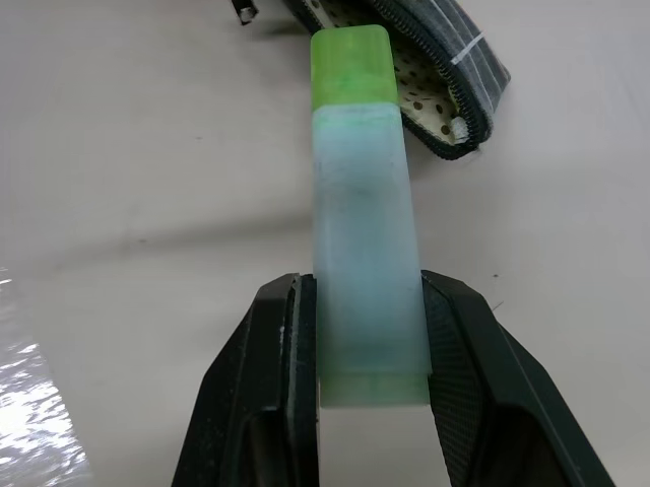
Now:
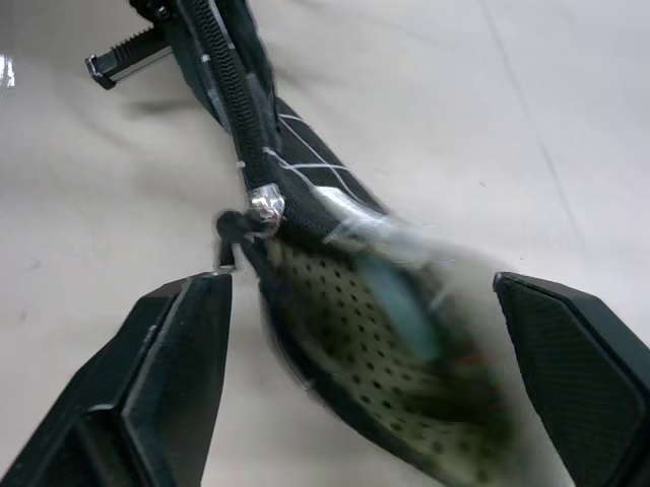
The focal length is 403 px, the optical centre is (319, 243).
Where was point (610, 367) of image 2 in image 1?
on the gripper
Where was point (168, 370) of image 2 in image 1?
on the gripper
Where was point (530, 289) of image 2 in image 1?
on the gripper
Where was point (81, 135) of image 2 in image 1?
out of view
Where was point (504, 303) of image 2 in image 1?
on the gripper
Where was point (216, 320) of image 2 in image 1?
on the gripper
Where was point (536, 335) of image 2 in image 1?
on the gripper
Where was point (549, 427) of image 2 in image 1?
on the gripper
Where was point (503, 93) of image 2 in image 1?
out of view
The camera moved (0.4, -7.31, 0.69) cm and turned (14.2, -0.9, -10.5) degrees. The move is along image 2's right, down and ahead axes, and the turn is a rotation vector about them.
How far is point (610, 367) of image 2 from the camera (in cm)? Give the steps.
In image 1: it moves with the camera, so can't triangulate
Depth ≈ 6.3 cm
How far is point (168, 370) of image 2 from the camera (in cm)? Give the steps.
In image 1: it moves with the camera, so can't triangulate
Depth ≈ 6.3 cm
